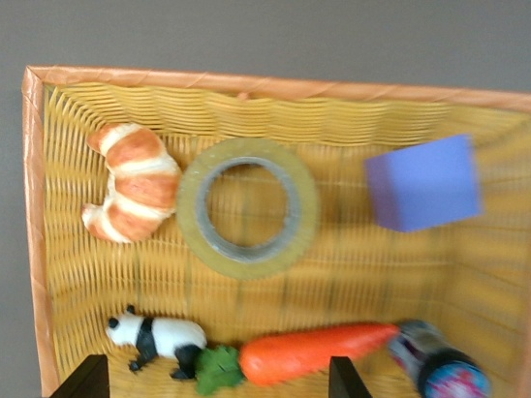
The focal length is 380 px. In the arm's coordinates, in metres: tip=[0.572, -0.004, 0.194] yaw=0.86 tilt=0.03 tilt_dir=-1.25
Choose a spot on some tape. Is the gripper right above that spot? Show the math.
Tape: at (234, 260)
Spot straight below the gripper: (235, 279)
Error right in the image: about 0.001 m
Error up in the image: about 0.026 m
Image right, in the arm's axes = (cos(yaw), sin(yaw)) = (cos(0.86), sin(0.86)) = (0.652, 0.758)
Image up, in the arm's axes = (-sin(yaw), cos(yaw)) = (-0.758, 0.652)
Move = error right * image right + error up * image up = 0.001 * (0.652, 0.758) + 0.026 * (-0.758, 0.652) = (-0.019, 0.018) m
Target = tip + move = (0.572, -0.004) + (-0.019, 0.018) = (0.553, 0.014) m
Length of the move = sqrt((-0.019)^2 + 0.018^2) = 0.026 m
Lined up (within 0.02 m)? 0.026 >= 0.02, so no
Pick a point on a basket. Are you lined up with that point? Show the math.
Basket: at (470, 276)
Spot straight below the gripper: (235, 279)
Error right in the image: about 0.209 m
Error up in the image: about 0.003 m
Image right, in the arm's axes = (cos(yaw), sin(yaw)) = (cos(0.86), sin(0.86)) = (0.652, 0.758)
Image up, in the arm's axes = (-sin(yaw), cos(yaw)) = (-0.758, 0.652)
Move = error right * image right + error up * image up = 0.209 * (0.652, 0.758) + 0.003 * (-0.758, 0.652) = (0.134, 0.160) m
Target = tip + move = (0.572, -0.004) + (0.134, 0.160) = (0.706, 0.156) m
Length of the move = sqrt(0.134^2 + 0.160^2) = 0.209 m
Lined up (within 0.02 m)? 0.209 >= 0.02, so no
